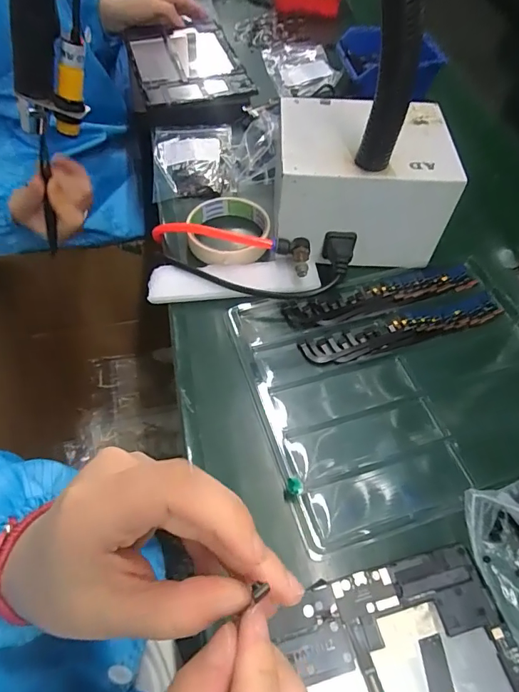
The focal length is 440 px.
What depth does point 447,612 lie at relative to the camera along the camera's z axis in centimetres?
25.7

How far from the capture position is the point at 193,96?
0.60 m

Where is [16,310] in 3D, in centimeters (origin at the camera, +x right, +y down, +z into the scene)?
(-43.8, -6.4, 79.1)

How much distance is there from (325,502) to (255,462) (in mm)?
59

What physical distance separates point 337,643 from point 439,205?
1.128 feet

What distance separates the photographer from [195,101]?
1.962 feet

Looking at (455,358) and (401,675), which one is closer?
(401,675)

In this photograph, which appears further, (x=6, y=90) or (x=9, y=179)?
(x=6, y=90)

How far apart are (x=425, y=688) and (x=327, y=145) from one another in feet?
1.29

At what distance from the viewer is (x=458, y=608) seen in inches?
10.15

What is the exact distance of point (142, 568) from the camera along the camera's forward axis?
15.9 centimetres

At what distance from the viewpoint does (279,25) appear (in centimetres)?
78.4

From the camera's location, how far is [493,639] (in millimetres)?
253

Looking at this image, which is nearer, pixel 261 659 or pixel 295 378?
pixel 261 659

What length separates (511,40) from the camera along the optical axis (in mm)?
1542

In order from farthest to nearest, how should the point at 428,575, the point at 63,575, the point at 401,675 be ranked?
the point at 428,575 → the point at 401,675 → the point at 63,575

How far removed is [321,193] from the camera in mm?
384

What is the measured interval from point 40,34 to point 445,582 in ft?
1.53

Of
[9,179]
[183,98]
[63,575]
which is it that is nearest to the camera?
[63,575]

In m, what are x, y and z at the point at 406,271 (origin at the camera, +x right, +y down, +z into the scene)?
(0.147, -0.074, 0.442)

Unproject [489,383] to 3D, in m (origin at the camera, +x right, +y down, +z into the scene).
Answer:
(0.196, 0.032, 0.376)

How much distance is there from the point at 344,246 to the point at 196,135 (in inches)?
11.91

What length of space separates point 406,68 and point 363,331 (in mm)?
203
